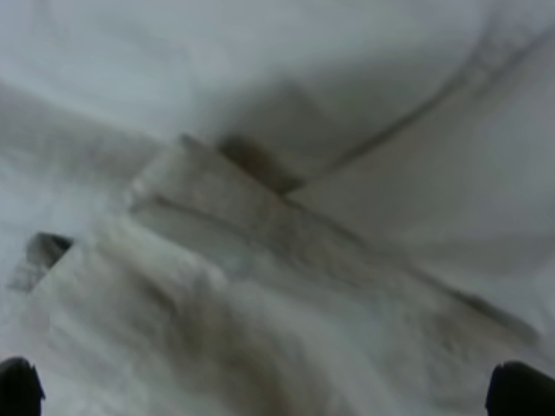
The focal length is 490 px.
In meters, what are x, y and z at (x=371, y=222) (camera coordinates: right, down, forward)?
(0.033, 0.005, 0.175)

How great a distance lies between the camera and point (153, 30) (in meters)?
0.18

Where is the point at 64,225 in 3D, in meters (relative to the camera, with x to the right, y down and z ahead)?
(-0.085, 0.007, 0.193)

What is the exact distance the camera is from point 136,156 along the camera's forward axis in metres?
0.18

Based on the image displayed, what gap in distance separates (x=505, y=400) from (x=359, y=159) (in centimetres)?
9.9

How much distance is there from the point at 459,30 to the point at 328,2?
45 mm

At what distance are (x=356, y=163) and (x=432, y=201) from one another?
0.03 meters

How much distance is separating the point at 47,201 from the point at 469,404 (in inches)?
6.98

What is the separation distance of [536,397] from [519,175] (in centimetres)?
10.3

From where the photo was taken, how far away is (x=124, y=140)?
0.606ft

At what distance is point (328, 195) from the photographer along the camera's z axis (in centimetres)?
17.6

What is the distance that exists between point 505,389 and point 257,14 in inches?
5.51

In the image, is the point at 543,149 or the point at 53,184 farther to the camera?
the point at 53,184

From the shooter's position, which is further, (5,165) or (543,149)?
(5,165)

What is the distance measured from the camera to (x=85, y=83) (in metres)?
0.18

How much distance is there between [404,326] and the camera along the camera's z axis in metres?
0.17

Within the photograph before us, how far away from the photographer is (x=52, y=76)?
0.19 m

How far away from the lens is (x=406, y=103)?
0.17 m

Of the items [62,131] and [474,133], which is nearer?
[474,133]

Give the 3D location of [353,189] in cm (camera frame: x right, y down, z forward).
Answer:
(2.7, -0.7, 17.5)

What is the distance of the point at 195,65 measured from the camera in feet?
0.58
